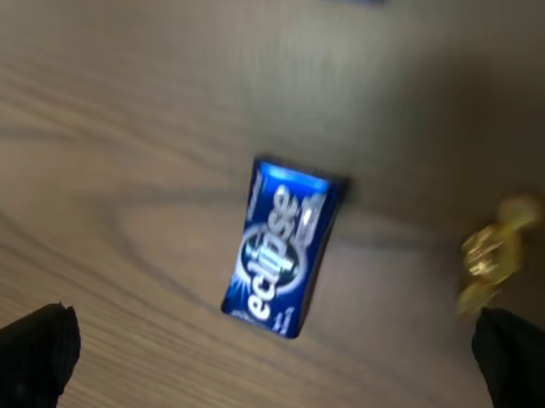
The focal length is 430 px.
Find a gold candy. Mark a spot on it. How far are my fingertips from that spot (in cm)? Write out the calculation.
Where the fingertips would meet: pixel (282, 308), depth: about 9.9 cm
Gold candy: pixel (493, 252), depth: about 17.1 cm
Ahead = object depth - fingertip depth = 17.1 - 9.9 = 7.2 cm
Right of the fingertips: about 8.5 cm
Down from the fingertips: about 0.0 cm
Total distance = sqrt(ahead^2 + right^2 + down^2) = sqrt(7.2^2 + 8.5^2 + 0.0^2) = 11.1 cm
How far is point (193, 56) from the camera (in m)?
0.212
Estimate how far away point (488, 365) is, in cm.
9.4
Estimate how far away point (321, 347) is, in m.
0.216
